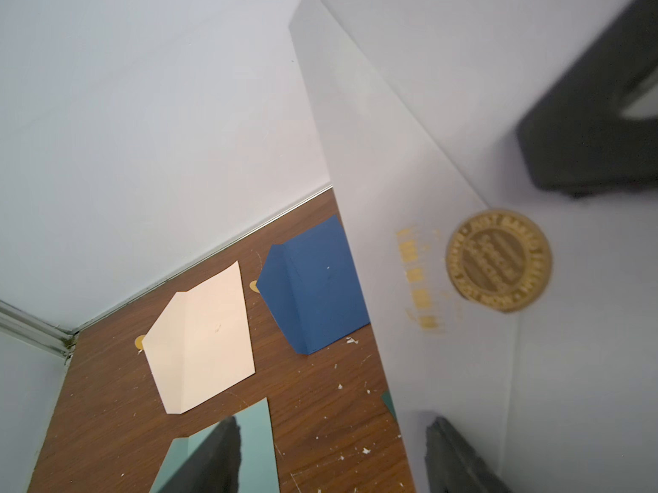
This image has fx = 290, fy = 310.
**Question:** How far do I need to slide sideways to line up with the gold seal at pixel (498, 253)? Measure in cm. A rough figure will do. Number only. Use signs: + is right.
**Answer:** 4

**Question:** Tool frame: the gold seal at pixel (498, 253)'s up/down offset from the tool axis? Measure in cm. A rough figure will do. Number only. Use signs: + is up.
**Answer:** 6

**Question:** am i left of the blue envelope at pixel (309, 287)
Yes or no?
**Answer:** no

**Question:** tool tip to the green envelope at pixel (258, 465), in tool frame
Measure in cm. A rough figure will do. Number only. Positive means right and up and forward.
**Answer:** [-8, -23, 11]

**Question:** How far forward, along the gripper's axis, is the blue envelope at pixel (309, 287) from the tips of the jaws? Measure in cm. A rough figure will do. Number only.
**Answer:** 30

